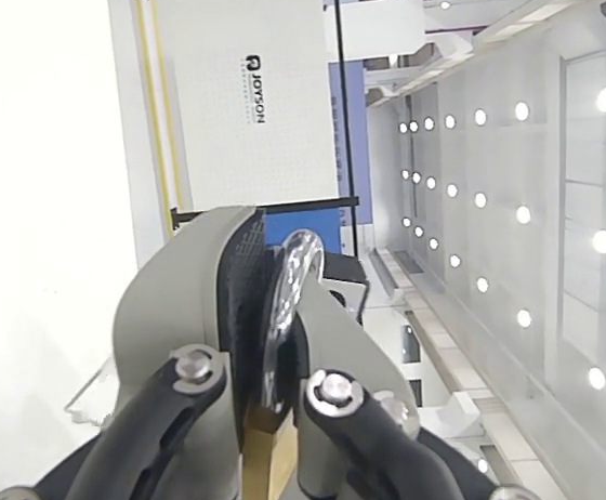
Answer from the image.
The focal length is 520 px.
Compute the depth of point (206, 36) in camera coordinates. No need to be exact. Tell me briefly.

Estimated at 3.1 metres.

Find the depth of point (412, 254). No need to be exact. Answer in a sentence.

The camera is 9.6 metres from point (412, 254).

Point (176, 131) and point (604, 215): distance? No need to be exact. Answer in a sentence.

I'd say 5.1 metres.

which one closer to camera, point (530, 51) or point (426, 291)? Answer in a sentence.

Point (530, 51) is closer.

